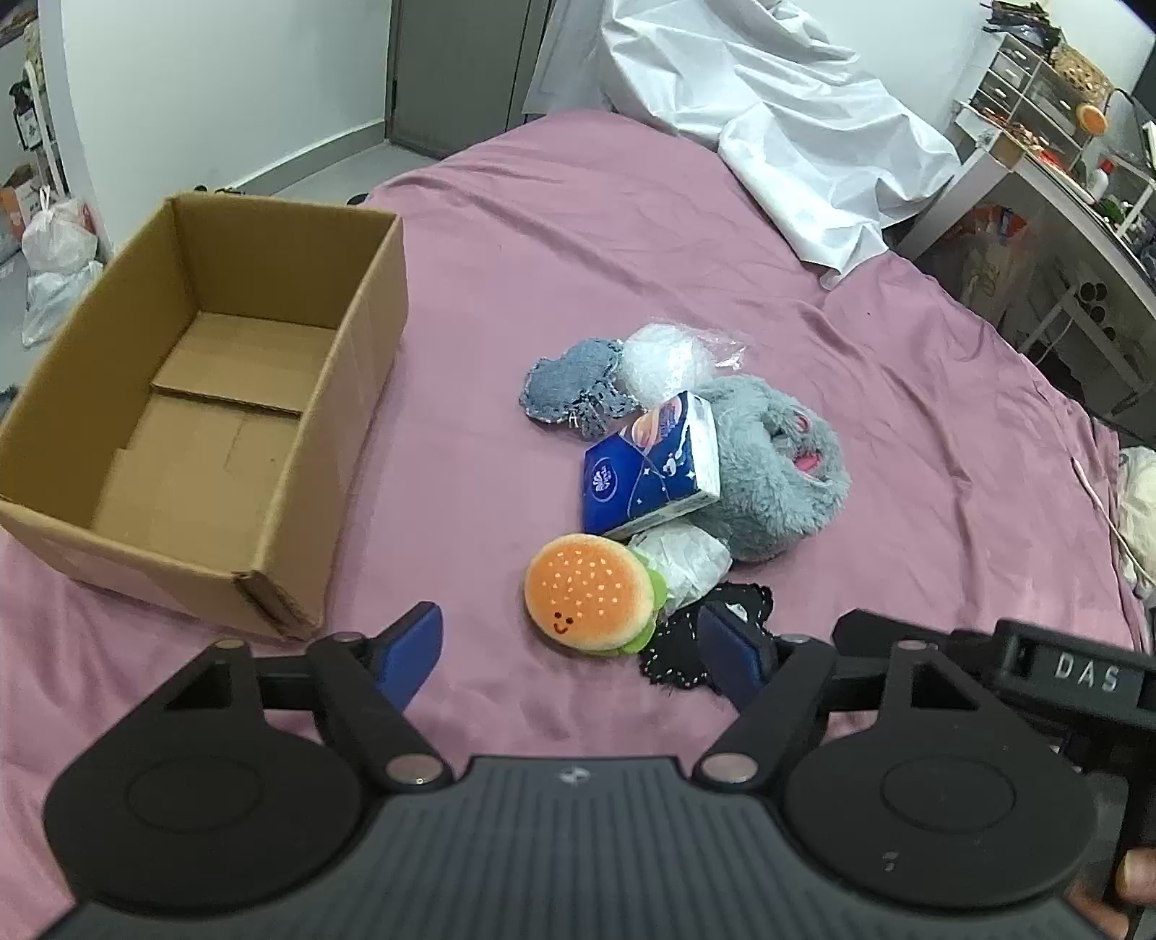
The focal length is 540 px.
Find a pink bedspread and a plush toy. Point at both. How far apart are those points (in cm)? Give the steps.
Pink bedspread: pixel (571, 226), depth: about 40.8 cm
Plush toy: pixel (592, 595), depth: about 22.0 cm
Offset in the image plane: about 25.8 cm
Depth offset = 40.8 - 22.0 = 18.8 cm
Total distance = sqrt(offset in the image plane^2 + depth offset^2) = sqrt(25.8^2 + 18.8^2) = 31.9 cm
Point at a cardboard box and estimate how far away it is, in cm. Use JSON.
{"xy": [182, 439], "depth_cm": 24.4}
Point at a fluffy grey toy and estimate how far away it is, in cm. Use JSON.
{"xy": [784, 484], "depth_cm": 22.8}
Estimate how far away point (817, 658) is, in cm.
8.9
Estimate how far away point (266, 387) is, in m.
0.269
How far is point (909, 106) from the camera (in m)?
0.665
